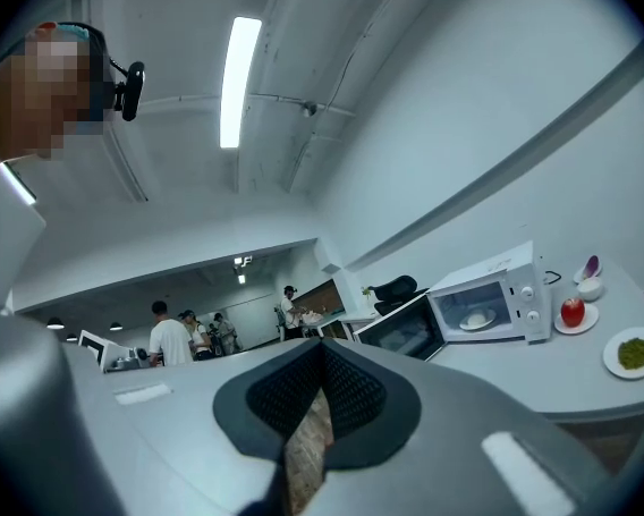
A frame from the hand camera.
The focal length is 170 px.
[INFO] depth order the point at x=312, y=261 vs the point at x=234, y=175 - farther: The point at x=312, y=261.
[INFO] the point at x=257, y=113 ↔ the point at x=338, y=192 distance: 5.0ft.
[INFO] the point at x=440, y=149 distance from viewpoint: 3.7ft.
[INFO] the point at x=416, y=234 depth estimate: 5.7ft.
